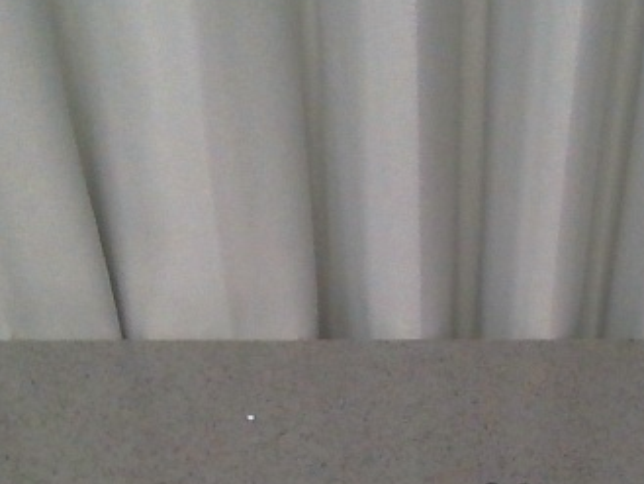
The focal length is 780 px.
Prompt: Depth reading at the surface at x=639, y=40? In m, please. A rough figure will do.
Response: 0.62

Prompt: how far away is the surface at x=61, y=379 from the surface at x=151, y=353
In m, please. A rough figure will do.
Response: 0.07

Prompt: How far away does the surface at x=419, y=251 sit from the point where this was shot? In m, please. A rough figure will do.
Response: 0.67

Prompt: Give me the range from the camera to the surface at x=61, y=379. In m, please. A rough figure will do.
Response: 0.67

Prompt: How far does the surface at x=228, y=326 sit from the surface at x=419, y=251? In m, please. A rough figure will do.
Response: 0.18

Prompt: How far into the scene is the surface at x=351, y=377, counting from the camera? In m, please. A rough figure will do.
Response: 0.64

Prompt: How far is the surface at x=568, y=300 from me, looking through this camera? In m, please. A rough figure will do.
Response: 0.68

